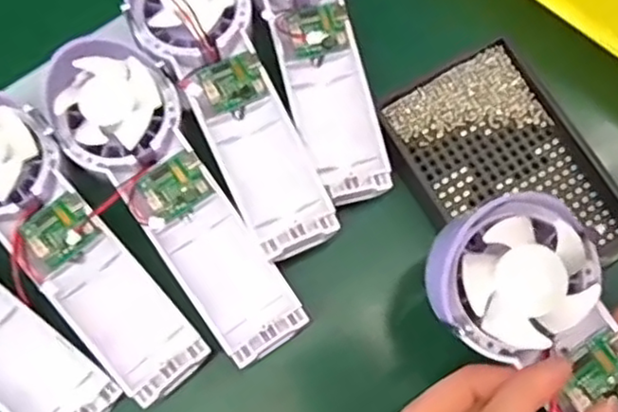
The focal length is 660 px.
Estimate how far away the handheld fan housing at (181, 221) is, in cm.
32.3
